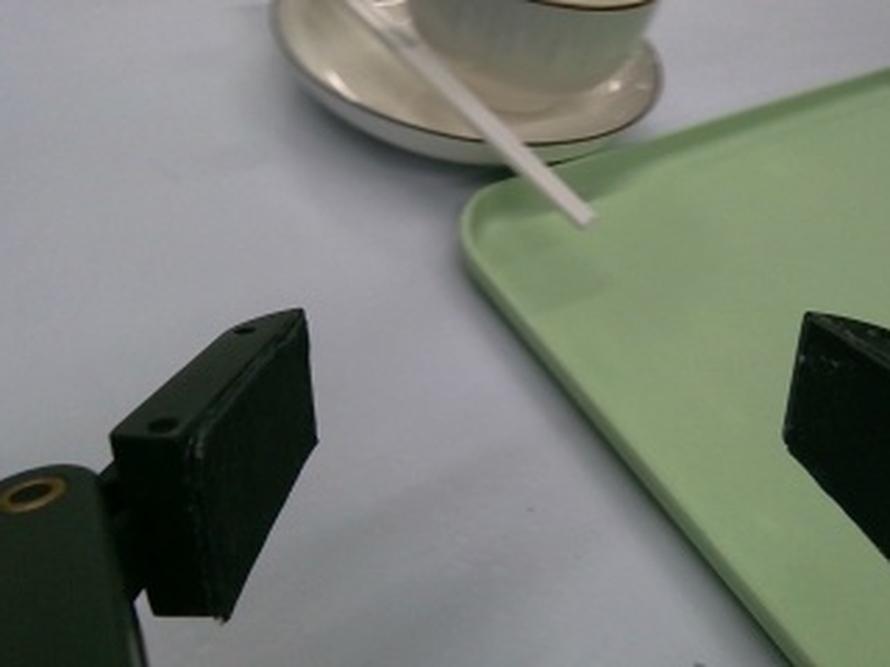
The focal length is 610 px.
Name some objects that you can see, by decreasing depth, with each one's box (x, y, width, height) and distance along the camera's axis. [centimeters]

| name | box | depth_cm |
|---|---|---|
| white saucer | [273, 0, 389, 164] | 28.8 |
| white cup | [409, 0, 247, 114] | 23.6 |

